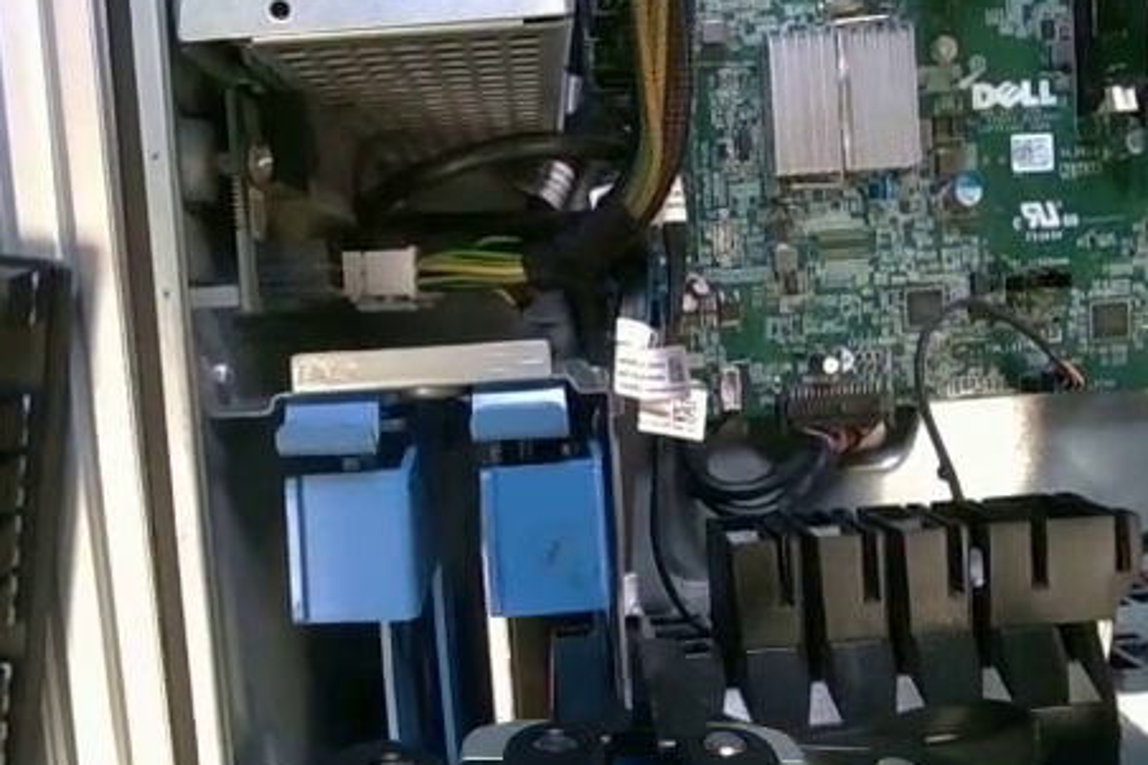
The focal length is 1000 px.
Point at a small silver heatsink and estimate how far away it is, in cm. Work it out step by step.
Location: (844, 113)
Edges: (838, 25), (848, 174)
Apparent span = √((848 − 838)² + (174 − 25)²) = 149 px
Real span ≈ 4.5 cm
Distance from the camera = focal length × real span ÷ apparent span = 1000 × 4.5 ÷ 149 = 30.2 cm
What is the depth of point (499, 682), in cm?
18.3
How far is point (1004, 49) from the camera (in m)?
0.30
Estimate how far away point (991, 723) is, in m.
0.23
